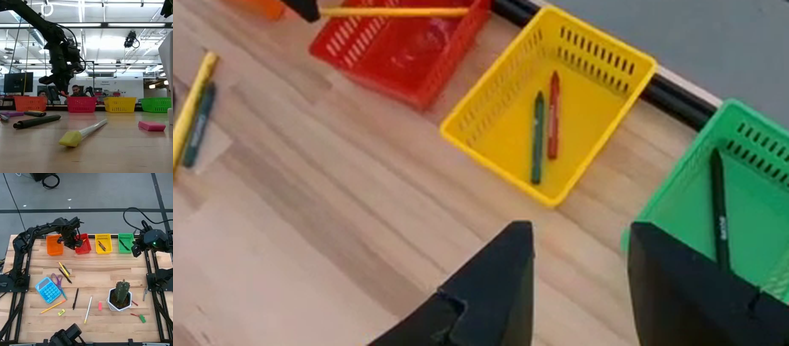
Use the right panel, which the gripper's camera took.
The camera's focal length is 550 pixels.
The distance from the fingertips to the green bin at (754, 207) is 381 mm.
